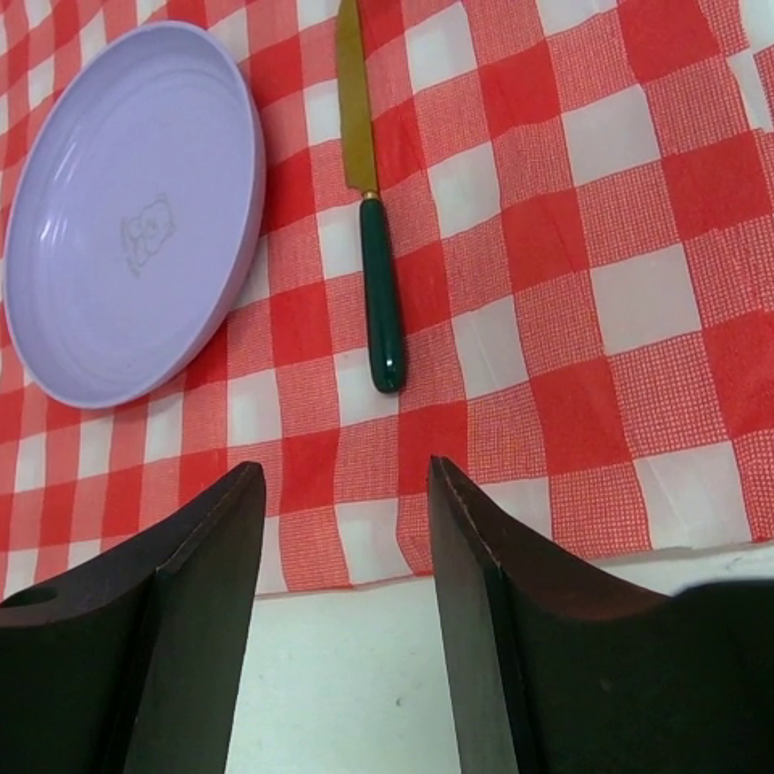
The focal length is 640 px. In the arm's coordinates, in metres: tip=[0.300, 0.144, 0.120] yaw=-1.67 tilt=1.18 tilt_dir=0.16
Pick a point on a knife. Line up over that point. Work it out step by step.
Knife: at (373, 242)
Spot straight below the gripper: (485, 494)
Offset right in the image ≈ -0.039 m
Offset up in the image ≈ 0.102 m
Image right, in the arm's axes = (cos(yaw), sin(yaw)) = (cos(-1.67), sin(-1.67)) = (-0.099, -0.995)
Image up, in the arm's axes = (-sin(yaw), cos(yaw)) = (0.995, -0.099)
Move = offset right × image right + offset up × image up = -0.039 × (-0.099, -0.995) + 0.102 × (0.995, -0.099) = (0.105, 0.029) m
Target = tip + move = (0.300, 0.144) + (0.105, 0.029) = (0.405, 0.173) m
Length of the move = √(0.105² + 0.029²) = 0.109 m
Lined up before moving (within 0.02 m)? 0.109 ≥ 0.02, so no
